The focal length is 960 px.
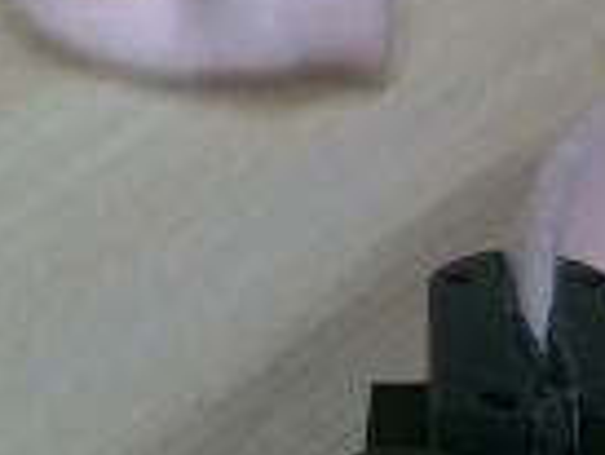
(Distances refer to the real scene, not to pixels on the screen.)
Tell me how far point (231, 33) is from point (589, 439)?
9.9 centimetres

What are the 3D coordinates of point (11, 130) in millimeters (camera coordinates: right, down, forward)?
(-44, -15, 157)

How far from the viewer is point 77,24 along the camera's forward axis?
0.518 feet

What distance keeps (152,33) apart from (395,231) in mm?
50

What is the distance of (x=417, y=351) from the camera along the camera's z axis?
14.0cm

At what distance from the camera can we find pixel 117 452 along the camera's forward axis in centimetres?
13.5

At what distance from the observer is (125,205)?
5.94 inches

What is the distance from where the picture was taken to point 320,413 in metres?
0.137

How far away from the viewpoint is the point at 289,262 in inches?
5.77

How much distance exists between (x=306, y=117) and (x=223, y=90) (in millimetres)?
14

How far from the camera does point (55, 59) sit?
0.162 metres

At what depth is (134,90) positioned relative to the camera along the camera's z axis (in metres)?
0.159

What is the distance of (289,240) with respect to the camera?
14.8 centimetres

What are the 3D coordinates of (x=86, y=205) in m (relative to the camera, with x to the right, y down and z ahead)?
(-0.032, -0.003, 0.151)

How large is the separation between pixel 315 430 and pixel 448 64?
0.215 ft

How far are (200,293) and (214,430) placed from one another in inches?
0.81

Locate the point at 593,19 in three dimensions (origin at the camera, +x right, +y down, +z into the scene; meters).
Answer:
(0.051, -0.036, 0.164)
